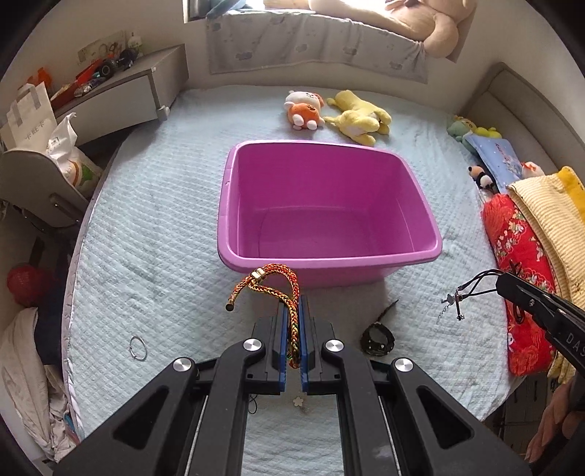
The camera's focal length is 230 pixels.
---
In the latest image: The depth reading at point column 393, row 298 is 46.4 cm.
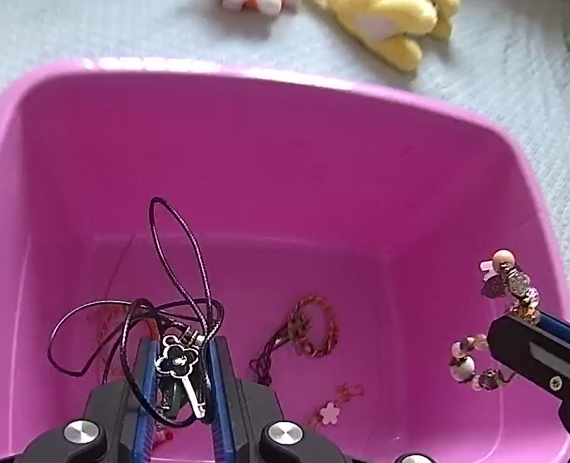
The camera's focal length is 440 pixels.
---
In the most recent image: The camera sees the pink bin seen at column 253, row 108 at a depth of 25.8 cm.
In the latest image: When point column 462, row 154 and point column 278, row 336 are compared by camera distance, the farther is point column 278, row 336.
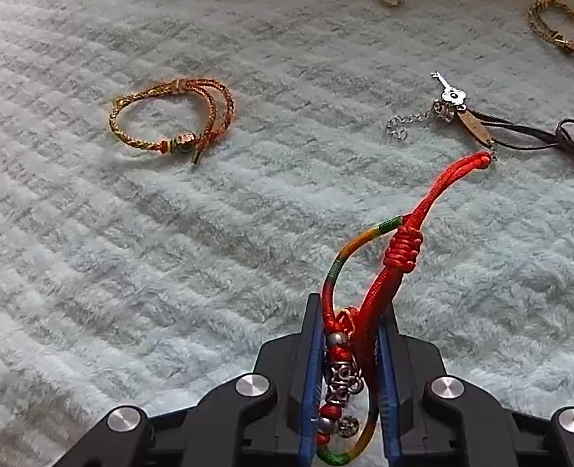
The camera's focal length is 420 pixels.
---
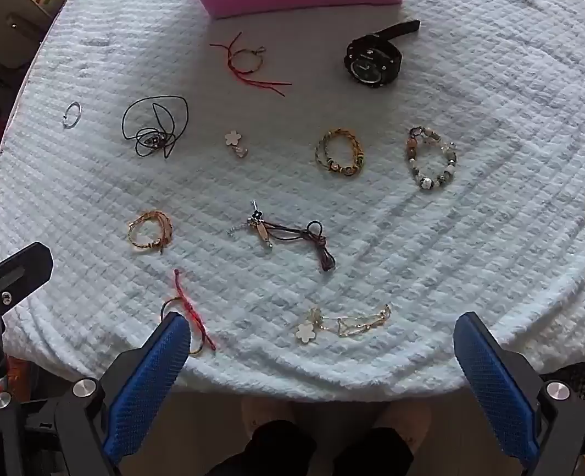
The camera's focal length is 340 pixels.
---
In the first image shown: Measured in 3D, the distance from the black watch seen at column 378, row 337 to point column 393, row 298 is 9.9 cm.
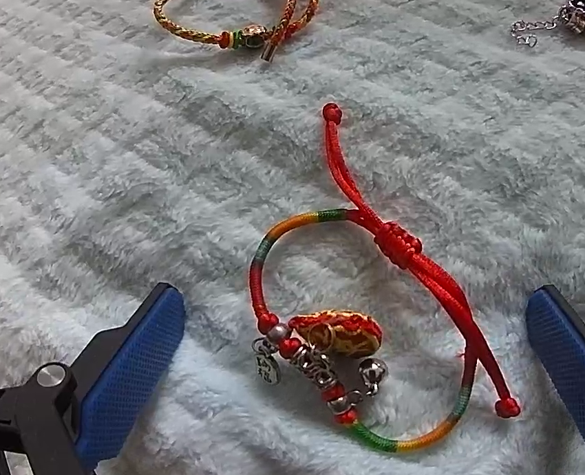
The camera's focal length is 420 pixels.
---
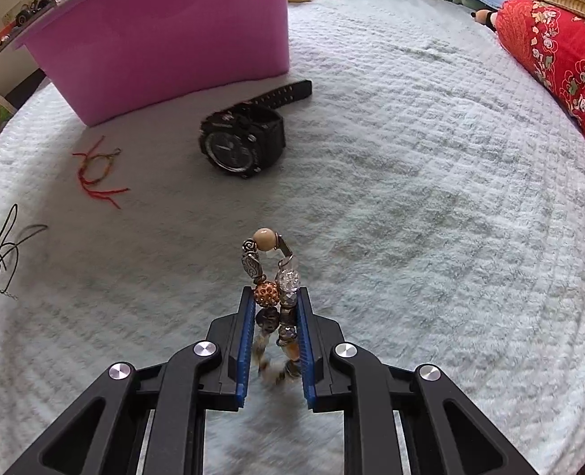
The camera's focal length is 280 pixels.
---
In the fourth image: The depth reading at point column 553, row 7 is 35.3 cm.
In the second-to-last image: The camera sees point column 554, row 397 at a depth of 8.8 cm.
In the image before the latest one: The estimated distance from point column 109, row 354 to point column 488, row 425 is 9.0 cm.
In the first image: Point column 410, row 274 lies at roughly 49.6 cm from the camera.
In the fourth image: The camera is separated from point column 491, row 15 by 36.6 cm.
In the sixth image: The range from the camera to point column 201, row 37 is 22.1 cm.
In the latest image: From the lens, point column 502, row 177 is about 19.3 cm away.
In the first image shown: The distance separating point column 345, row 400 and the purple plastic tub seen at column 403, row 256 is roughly 28.4 cm.
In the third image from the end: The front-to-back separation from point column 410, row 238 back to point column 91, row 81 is 14.8 cm.
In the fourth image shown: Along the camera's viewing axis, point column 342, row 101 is 37.7 cm out.
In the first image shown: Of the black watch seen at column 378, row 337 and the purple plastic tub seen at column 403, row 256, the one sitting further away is the black watch.
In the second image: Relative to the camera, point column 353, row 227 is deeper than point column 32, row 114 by 19.2 cm.
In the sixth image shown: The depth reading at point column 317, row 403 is 6.5 cm.
